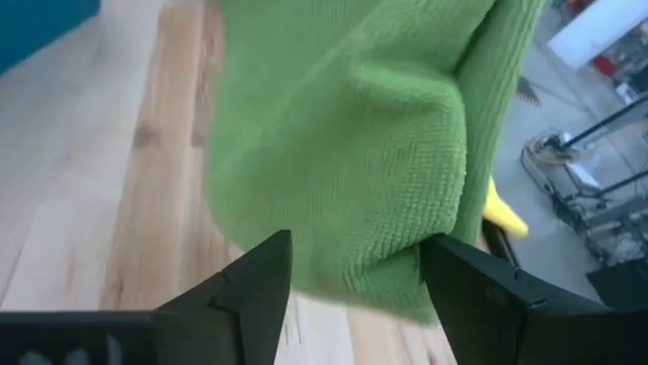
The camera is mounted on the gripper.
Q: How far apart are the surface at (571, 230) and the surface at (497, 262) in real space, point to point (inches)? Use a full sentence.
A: The actual distance between the surface at (571, 230) and the surface at (497, 262) is close to 121.2 inches.
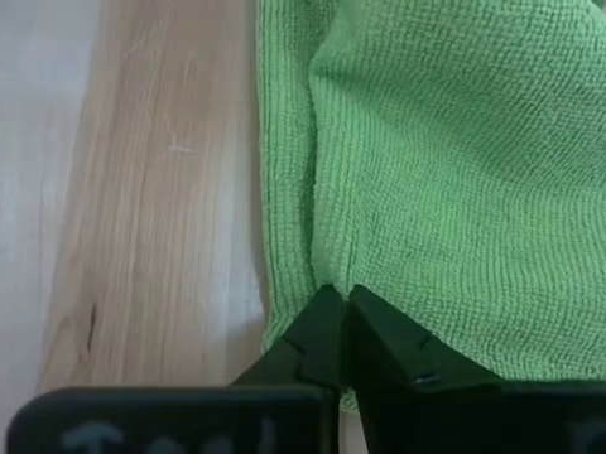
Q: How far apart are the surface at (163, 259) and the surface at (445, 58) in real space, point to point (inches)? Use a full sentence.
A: The actual distance between the surface at (163, 259) and the surface at (445, 58) is close to 3.9 inches.
